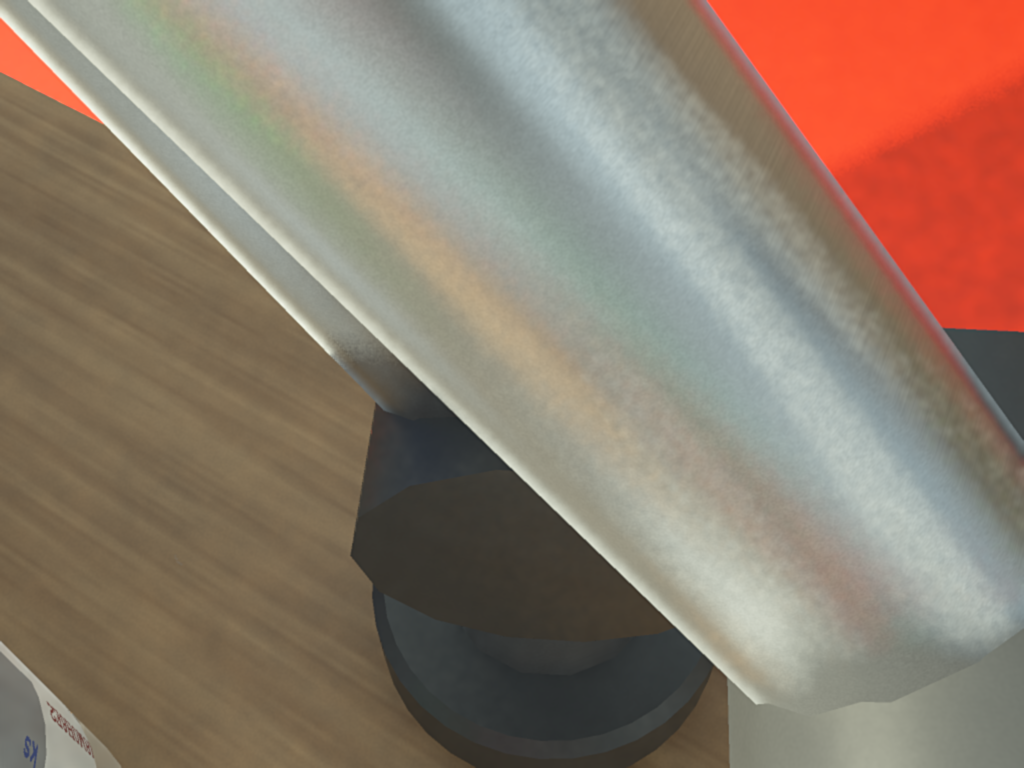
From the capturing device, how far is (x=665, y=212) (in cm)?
14.4

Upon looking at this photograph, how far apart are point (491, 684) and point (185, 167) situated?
0.213m

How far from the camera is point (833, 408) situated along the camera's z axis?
16.0 centimetres

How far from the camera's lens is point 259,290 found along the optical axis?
1.564 ft

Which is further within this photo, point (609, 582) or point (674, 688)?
point (674, 688)

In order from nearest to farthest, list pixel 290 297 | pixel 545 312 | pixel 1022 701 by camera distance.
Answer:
pixel 545 312 → pixel 1022 701 → pixel 290 297

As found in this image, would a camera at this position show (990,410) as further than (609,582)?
No

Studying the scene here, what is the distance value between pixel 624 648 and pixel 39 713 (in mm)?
163

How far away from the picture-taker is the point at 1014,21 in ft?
5.442

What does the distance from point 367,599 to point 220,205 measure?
0.779 feet

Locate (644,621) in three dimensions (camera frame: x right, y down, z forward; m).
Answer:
(0.031, 0.056, 0.277)

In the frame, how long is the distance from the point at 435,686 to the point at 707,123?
24.2 cm

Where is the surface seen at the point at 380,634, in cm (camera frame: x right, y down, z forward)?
(-4.0, 7.7, 36.3)

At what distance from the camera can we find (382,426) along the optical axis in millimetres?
251

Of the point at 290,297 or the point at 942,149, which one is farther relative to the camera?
the point at 942,149

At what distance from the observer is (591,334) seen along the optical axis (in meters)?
0.148

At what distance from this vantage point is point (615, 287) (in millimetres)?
145

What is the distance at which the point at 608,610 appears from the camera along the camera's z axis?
0.273 meters

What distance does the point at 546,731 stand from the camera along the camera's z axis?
13.47 inches

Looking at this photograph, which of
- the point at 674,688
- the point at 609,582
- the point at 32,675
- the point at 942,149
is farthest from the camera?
the point at 942,149

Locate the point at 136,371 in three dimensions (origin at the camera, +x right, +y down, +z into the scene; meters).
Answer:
(-0.145, -0.005, 0.456)

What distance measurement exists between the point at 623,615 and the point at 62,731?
0.501ft

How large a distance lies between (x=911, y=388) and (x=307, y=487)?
0.292 metres
